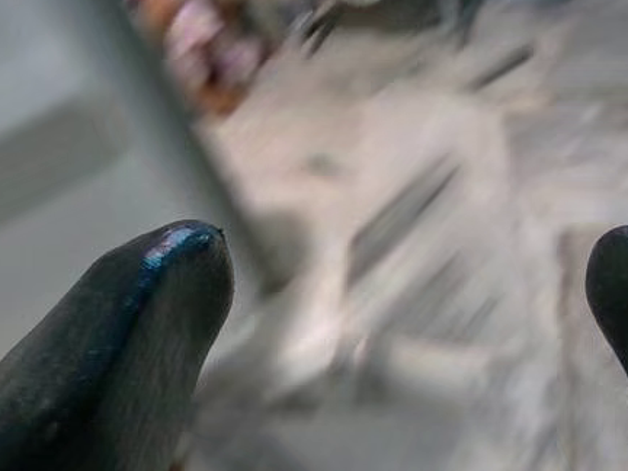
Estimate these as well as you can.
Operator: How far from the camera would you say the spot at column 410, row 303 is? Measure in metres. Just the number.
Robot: 0.981
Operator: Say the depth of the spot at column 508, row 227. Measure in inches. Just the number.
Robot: 40.4
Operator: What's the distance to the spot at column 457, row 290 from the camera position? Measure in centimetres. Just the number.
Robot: 97.3
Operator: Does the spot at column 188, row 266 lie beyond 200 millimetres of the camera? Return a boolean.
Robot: False
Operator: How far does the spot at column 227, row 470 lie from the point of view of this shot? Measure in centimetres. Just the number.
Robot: 89.2
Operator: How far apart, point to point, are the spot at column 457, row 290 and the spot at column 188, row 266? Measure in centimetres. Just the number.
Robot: 92.8
